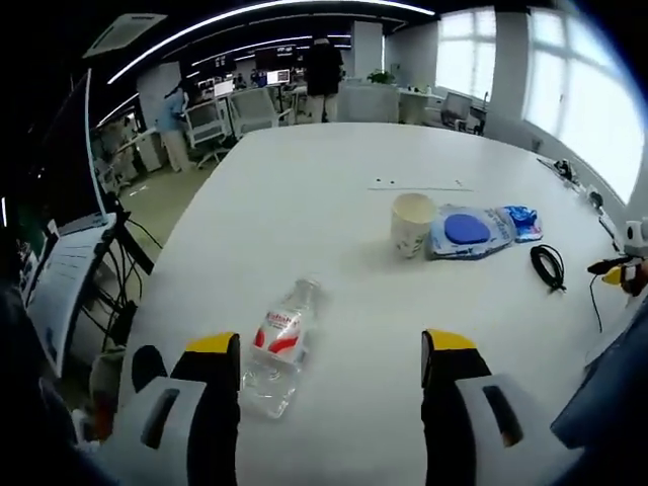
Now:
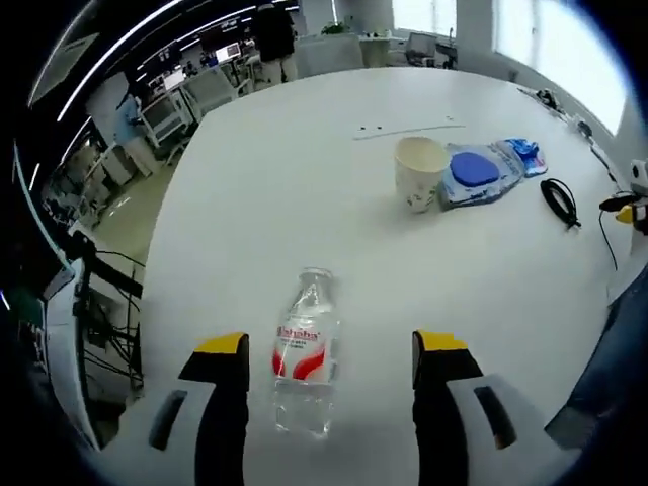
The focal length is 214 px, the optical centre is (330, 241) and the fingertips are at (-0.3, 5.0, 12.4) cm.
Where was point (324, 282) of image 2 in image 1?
[314, 291]
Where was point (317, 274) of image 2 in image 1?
[311, 284]
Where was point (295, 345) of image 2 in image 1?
[279, 327]
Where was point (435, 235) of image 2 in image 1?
[419, 279]
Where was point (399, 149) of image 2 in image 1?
[397, 202]
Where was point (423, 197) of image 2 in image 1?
[410, 244]
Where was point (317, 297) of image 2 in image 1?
[307, 299]
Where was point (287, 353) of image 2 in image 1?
[270, 332]
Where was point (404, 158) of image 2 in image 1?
[400, 210]
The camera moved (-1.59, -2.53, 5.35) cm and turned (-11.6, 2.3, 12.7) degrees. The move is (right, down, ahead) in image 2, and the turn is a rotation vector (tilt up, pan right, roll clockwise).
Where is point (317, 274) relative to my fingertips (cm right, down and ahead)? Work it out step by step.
In image 1: (311, 284)
Lens distortion: small
Corrected for the turn = (311, 284) rotated by (11.6, -2.3, -12.7) degrees = (308, 245)
Shift in y = 245 - 274 = -29 px
Pixels from centre = 245 - 241 = 4 px
Depth = (focal length × move down - pixels from centre × move ahead) / shift = (214 × (-2.53) - 4 × 5.35) / (-29) = (-541.42 - 21.4) / (-29) = -562.82 / (-29) = 19.4 cm
Right of the camera = (x - centre x) × depth / focal length = (317 - 330) × 19.4 / 214 = -1.2 cm
Down from the camera = (y - centre y) × depth / focal length = (274 - 241) × 19.4 / 214 = 3.0 cm
Offset = (right, down, depth) - fingertips = (-1.2, 3.0, 19.4) - (-0.3, 5.0, 12.4) = (-0.9, -2.0, 7.0) cm
Between the fingers? no
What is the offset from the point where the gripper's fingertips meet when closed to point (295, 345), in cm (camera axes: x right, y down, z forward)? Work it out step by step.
In image 1: (279, 327)
Lens distortion: small
Corrected for the turn = (279, 327) rotated by (11.6, -2.3, -12.7) degrees = (288, 290)
Shift in y = 290 - 345 = -55 px
Pixels from centre = 290 - 241 = 49 px
Depth = (focal length × move down - pixels from centre × move ahead) / shift = (214 × (-2.53) - 49 × 5.35) / (-55) = (-541.42 - 262.15) / (-55) = -803.57 / (-55) = 14.6 cm
Right of the camera ≈ -2.7 cm
Down from the camera ≈ 7.9 cm
Offset = (right, down, depth) - fingertips = (-2.7, 7.9, 14.6) - (-0.3, 5.0, 12.4) = (-2.4, 2.9, 2.2) cm
Between the fingers? no
